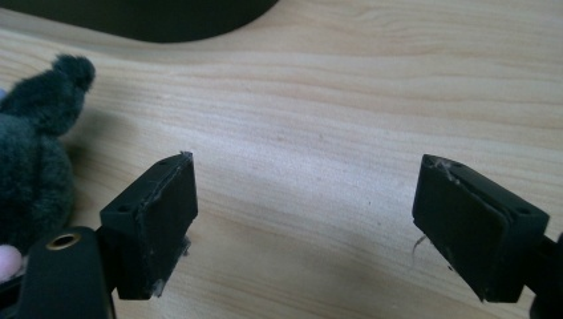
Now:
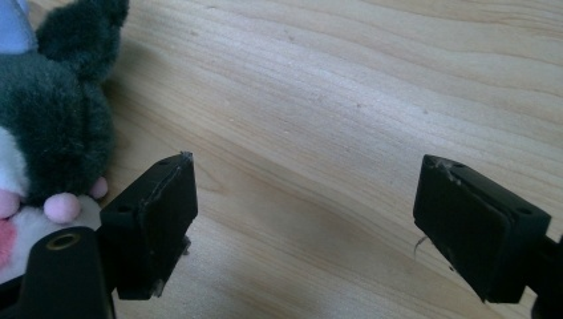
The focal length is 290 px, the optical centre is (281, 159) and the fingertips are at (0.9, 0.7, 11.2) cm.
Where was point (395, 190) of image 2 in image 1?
[376, 211]
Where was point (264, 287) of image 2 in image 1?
out of view
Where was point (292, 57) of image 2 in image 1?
[251, 104]
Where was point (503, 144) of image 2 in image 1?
[470, 149]
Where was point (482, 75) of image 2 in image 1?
[428, 94]
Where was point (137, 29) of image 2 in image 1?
[106, 101]
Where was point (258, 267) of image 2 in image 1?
out of view
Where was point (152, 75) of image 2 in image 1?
[118, 136]
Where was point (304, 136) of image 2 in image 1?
[272, 171]
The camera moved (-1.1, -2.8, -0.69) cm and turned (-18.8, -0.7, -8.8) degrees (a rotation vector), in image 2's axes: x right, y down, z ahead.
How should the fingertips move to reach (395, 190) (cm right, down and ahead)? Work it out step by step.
Match in image 1: (376, 211)
Lens distortion: small
With the camera's turn undone = (376, 211) rotated by (18.8, 0.7, 8.8) degrees = (377, 130)
Disparity in y = 130 − 190 = -60 px
Pixels from centre = 130 − 159 = -29 px
Depth = (focal length × move down − pixels from centre × move ahead) / disparity = (290 × (-2.8) − (-29) × (-0.69)) / (-60) = (-812 − 20.01) / (-60) = -832.01 / (-60) = 13.9 cm
Right of the camera = (x − centre x) × depth / focal length = (395 − 281) × 13.9 / 290 = 5.5 cm
Down from the camera = (y − centre y) × depth / focal length = (190 − 159) × 13.9 / 290 = 1.5 cm
Offset = (right, down, depth) − fingertips = (5.5, 1.5, 13.9) − (0.9, 0.7, 11.2) = (4.6, 0.8, 2.7) cm
Between the fingers? no
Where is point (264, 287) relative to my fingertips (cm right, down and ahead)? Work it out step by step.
Match in image 1: out of view, so can't triangulate
Estimated depth ≈ 13.0 cm
Right of the camera = (x − centre x) × depth / focal length = (264 − 281) × 13.0 / 290 = -0.8 cm
Down from the camera = (y − centre y) × depth / focal length = (287 − 159) × 13.0 / 290 = 5.7 cm
Offset = (right, down, depth) − fingertips = (-0.8, 5.7, 13.0) − (0.9, 0.7, 11.2) = (-1.7, 5.0, 1.8) cm
Between the fingers? no
